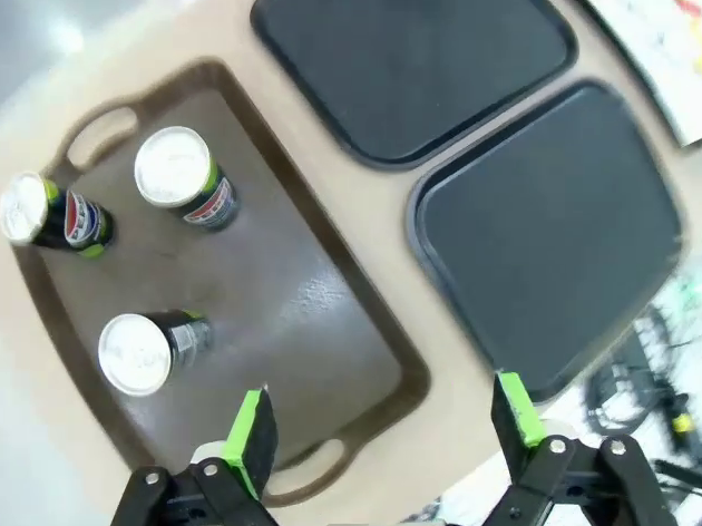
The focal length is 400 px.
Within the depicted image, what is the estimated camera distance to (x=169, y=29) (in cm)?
36.1

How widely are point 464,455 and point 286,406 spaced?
186 millimetres

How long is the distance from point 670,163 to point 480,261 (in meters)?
0.342

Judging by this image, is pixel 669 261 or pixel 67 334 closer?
pixel 67 334

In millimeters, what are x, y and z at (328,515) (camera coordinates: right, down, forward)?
(-24, 249, 344)

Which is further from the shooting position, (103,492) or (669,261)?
(669,261)

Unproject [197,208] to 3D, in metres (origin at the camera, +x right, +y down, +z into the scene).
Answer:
(-0.106, -0.038, 0.264)

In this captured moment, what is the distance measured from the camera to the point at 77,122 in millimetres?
343

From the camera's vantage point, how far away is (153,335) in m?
0.224

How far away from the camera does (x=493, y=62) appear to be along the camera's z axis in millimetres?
391

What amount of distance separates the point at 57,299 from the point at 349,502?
0.354 meters

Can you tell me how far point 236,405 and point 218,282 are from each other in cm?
11.3

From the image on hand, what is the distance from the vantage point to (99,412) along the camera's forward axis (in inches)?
12.05

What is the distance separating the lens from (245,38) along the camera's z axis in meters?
0.368

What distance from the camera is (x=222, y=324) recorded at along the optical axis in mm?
344

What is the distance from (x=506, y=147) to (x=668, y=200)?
0.259 metres

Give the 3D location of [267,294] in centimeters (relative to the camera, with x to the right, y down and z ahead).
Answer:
(-7.4, 2.8, 35.1)

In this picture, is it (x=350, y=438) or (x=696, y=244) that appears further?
(x=696, y=244)

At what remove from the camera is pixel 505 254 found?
0.379 m

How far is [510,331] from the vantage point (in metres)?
0.374

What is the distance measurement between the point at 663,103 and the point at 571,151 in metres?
0.178
